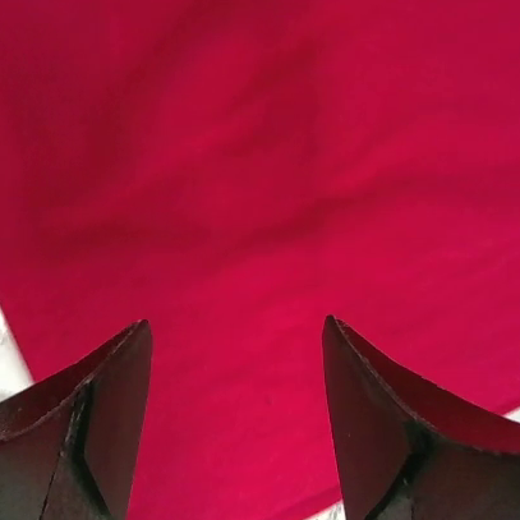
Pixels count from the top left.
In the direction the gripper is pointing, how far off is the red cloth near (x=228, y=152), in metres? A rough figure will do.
0.07
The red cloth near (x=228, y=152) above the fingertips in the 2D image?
yes
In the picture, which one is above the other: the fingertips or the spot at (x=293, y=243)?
the spot at (x=293, y=243)
